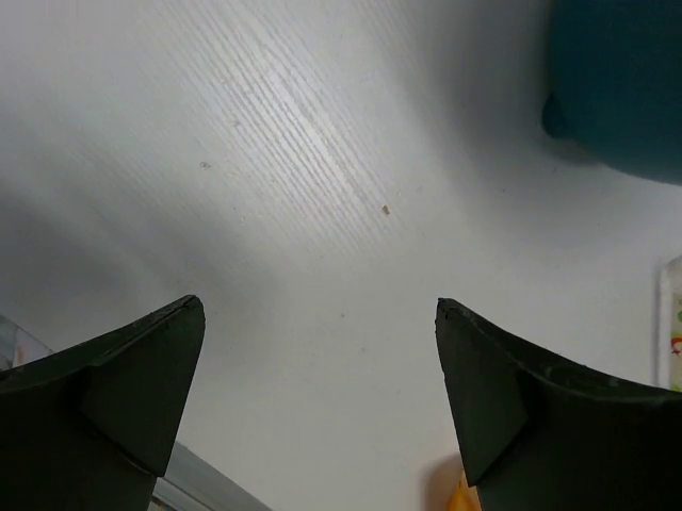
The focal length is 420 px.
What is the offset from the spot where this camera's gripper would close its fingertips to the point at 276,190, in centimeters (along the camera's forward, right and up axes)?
(10.3, -2.9, 5.9)

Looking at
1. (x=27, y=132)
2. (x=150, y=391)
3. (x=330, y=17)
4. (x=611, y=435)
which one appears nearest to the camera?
(x=611, y=435)

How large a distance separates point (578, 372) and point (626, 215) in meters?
0.37

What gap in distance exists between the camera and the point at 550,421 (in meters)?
0.07

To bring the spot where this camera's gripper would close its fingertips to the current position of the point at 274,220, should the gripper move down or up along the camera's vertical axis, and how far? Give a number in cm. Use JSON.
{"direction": "up", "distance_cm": 4.0}

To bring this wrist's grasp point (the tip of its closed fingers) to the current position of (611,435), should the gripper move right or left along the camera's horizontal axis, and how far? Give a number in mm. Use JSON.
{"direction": "right", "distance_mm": 42}

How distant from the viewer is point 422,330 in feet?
1.06

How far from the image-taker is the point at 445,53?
26.8 cm

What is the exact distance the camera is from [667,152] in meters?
0.24

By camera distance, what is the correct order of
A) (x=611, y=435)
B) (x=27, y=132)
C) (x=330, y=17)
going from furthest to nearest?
(x=330, y=17), (x=27, y=132), (x=611, y=435)

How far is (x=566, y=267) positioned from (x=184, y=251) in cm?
31.6

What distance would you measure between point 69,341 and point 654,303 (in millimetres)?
520

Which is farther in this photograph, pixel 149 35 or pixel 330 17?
pixel 330 17

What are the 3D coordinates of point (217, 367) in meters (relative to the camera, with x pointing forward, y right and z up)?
(0.271, -0.075, -0.070)

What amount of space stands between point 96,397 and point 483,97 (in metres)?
0.29

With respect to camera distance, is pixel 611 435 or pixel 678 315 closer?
pixel 611 435

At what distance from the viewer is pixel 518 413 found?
82 millimetres

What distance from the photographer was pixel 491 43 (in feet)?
0.91

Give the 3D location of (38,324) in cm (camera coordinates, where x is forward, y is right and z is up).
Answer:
(22.6, -16.0, -3.5)

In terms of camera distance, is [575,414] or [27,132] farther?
[27,132]

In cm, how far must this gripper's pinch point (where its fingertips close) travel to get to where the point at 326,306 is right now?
13.9

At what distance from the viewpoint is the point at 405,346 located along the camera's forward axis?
323mm

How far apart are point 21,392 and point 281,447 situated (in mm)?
270

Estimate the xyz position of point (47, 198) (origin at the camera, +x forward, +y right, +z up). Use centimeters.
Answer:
(21.1, -14.6, 3.1)

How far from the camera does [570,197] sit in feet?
1.13

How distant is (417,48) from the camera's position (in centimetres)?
26.0

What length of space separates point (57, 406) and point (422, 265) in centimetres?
26.2
